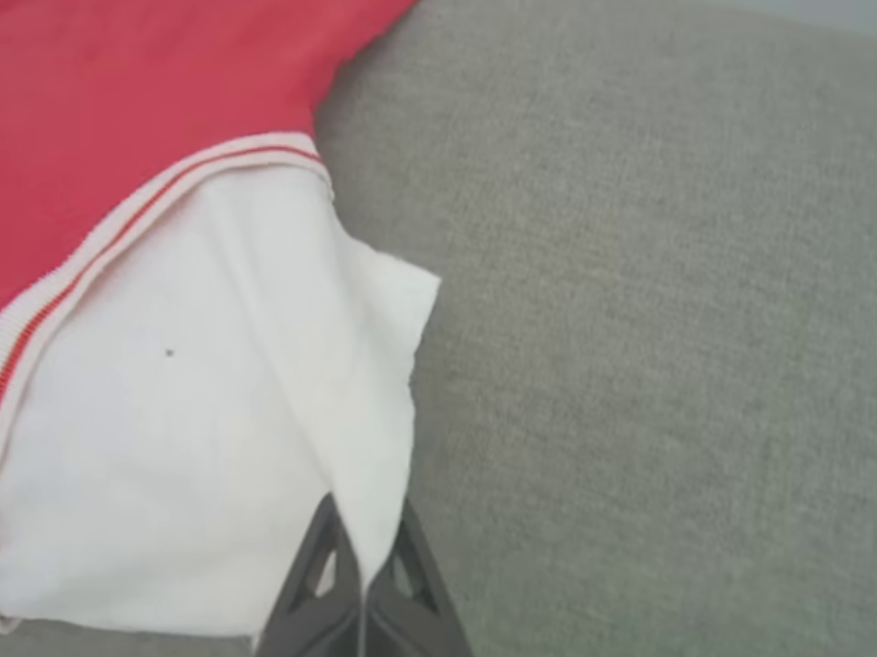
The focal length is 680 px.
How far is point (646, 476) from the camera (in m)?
0.178
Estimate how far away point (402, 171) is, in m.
0.227
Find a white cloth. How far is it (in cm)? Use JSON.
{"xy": [242, 331], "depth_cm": 13.7}
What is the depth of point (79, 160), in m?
0.196
